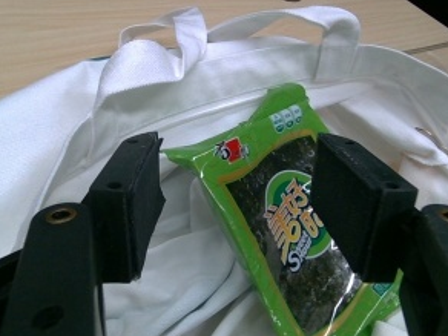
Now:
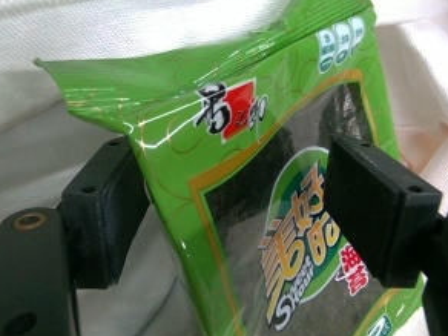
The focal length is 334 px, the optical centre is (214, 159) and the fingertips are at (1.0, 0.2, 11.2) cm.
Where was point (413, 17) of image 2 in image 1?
[346, 97]
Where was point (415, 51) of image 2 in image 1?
[356, 114]
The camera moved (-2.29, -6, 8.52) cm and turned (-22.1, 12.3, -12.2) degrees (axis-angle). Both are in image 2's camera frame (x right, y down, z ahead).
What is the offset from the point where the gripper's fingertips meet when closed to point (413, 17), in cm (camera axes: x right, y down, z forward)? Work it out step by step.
Match in image 1: (346, 97)
Lens distortion: small
With the camera's turn undone = (346, 97) rotated by (22.1, -12.3, 12.2) degrees = (306, -18)
Disparity in x = 306 - 413 = -107 px
Pixels from centre = 306 - 214 = 92 px
Depth = (focal length × move right - pixels from centre × move ahead) / disparity = (334 × (-2.29) - 92 × 8.52) / (-107) = (-764.86 - 783.84) / (-107) = -1548.7 / (-107) = 14.5 cm
Right of the camera = (x - centre x) × depth / focal length = (413 - 214) × 14.5 / 334 = 8.6 cm
Down from the camera = (y - centre y) × depth / focal length = (17 - 159) × 14.5 / 334 = -6.2 cm
From the fingertips = (right, down, depth) - fingertips = (8.6, -6.2, 14.5) - (1.0, 0.2, 11.2) = (7.6, -6.4, 3.3) cm
Would the fingertips close on that exact spot? no
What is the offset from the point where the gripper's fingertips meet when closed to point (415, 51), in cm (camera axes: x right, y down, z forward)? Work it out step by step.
Match in image 1: (356, 114)
Lens distortion: small
With the camera's turn undone = (356, 114) rotated by (22.1, -12.3, 12.2) degrees = (309, 5)
Disparity in x = 309 - 415 = -106 px
Pixels from centre = 309 - 214 = 95 px
Depth = (focal length × move right - pixels from centre × move ahead) / disparity = (334 × (-2.29) - 95 × 8.52) / (-106) = (-764.86 - 809.4) / (-106) = -1574.26 / (-106) = 14.9 cm
Right of the camera = (x - centre x) × depth / focal length = (415 - 214) × 14.9 / 334 = 9.0 cm
Down from the camera = (y - centre y) × depth / focal length = (51 - 159) × 14.9 / 334 = -4.8 cm
From the fingertips = (right, down, depth) - fingertips = (9.0, -4.8, 14.9) - (1.0, 0.2, 11.2) = (8.0, -5.0, 3.7) cm
Would the fingertips close on that exact spot? no
